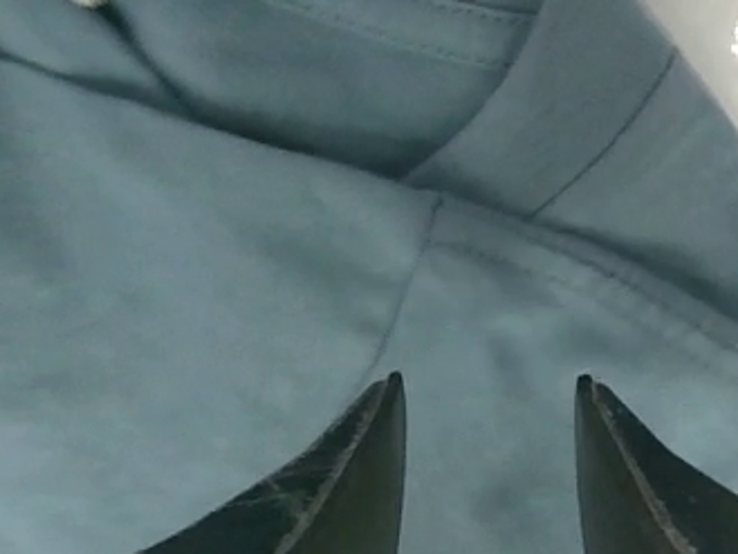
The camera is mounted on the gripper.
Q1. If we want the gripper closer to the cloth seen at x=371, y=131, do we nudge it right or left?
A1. left

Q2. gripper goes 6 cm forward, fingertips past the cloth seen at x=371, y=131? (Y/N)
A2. Y.

